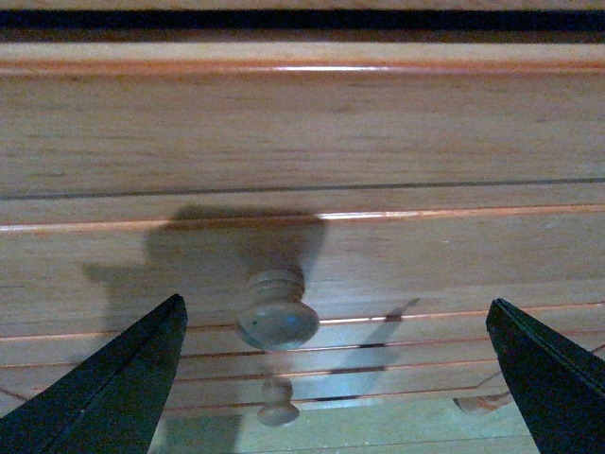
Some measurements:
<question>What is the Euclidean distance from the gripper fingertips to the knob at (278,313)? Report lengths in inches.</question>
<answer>0.6 in</answer>
